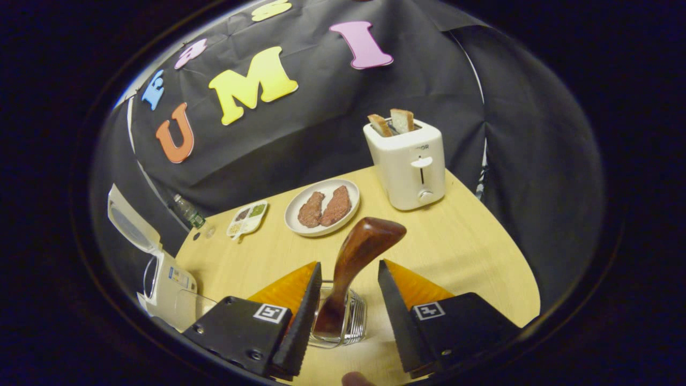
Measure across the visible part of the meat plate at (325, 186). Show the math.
True span ≈ 20.0 cm
Opposite edges: (287, 226), (359, 190)
Span in the image = √((359 − 287)² + (226 − 190)²) = 80 px
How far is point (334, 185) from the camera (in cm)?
49.0
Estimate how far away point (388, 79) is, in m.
0.481
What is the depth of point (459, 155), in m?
0.623
